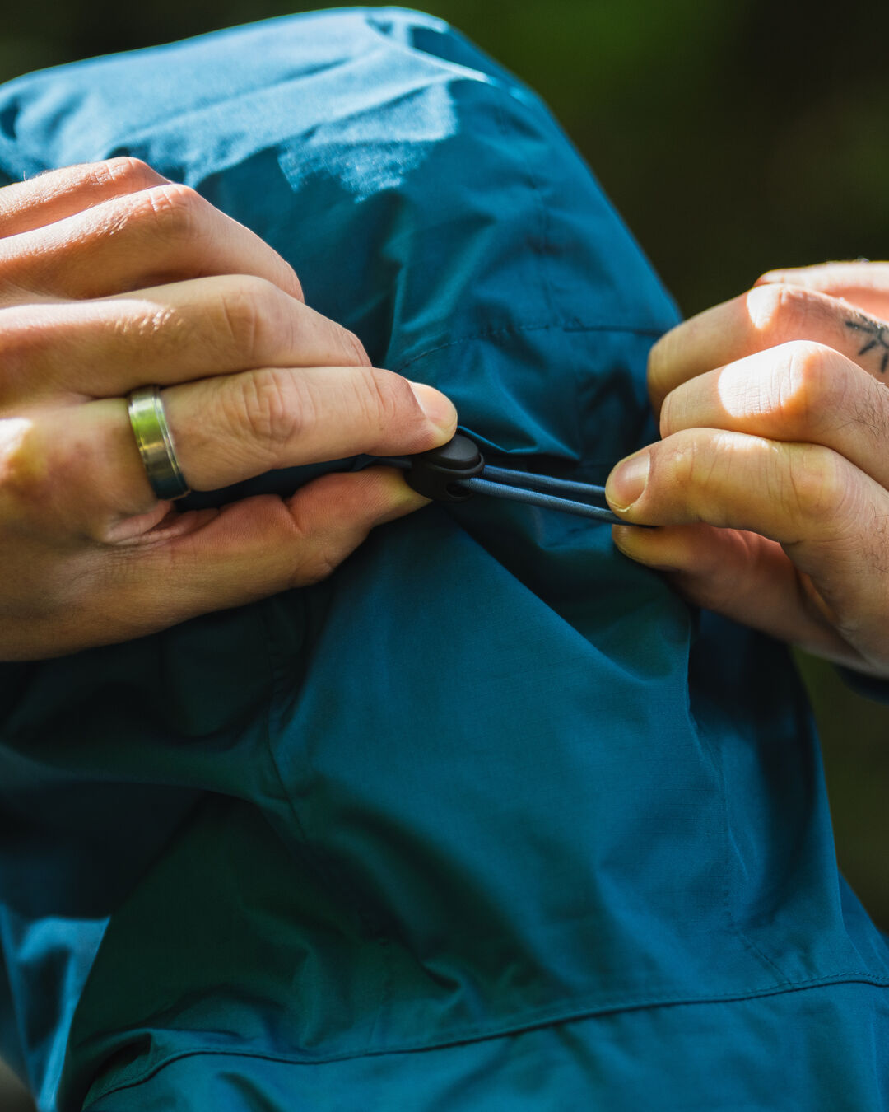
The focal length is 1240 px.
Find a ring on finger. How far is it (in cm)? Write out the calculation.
Position in the image: (155, 442)
Endpoints: (139, 387), (171, 498)
Span in the image = √((171 − 139)² + (498 − 387)²) = 116 px
Real span ≈ 2.1 cm
Depth = focal length × real span / span in the image = 1240 × 2.1 / 116 = 22.4 cm
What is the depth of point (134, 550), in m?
0.250
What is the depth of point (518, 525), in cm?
27.3
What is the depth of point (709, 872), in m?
0.260
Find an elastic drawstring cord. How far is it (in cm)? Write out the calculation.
Position in the image: (498, 482)
Endpoints: (378, 460), (631, 521)
Span in the image = √((631 − 378)² + (521 − 460)²) = 260 px
Real span ≈ 5.4 cm
Depth = focal length × real span / span in the image = 1240 × 5.4 / 260 = 25.8 cm
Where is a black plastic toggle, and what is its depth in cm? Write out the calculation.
Position in the image: (446, 469)
Endpoints: (410, 486), (480, 453)
Span in the image = √((480 − 410)² + (486 − 453)²) = 77 px
Real span ≈ 1.6 cm
Depth = focal length × real span / span in the image = 1240 × 1.6 / 77 = 25.8 cm
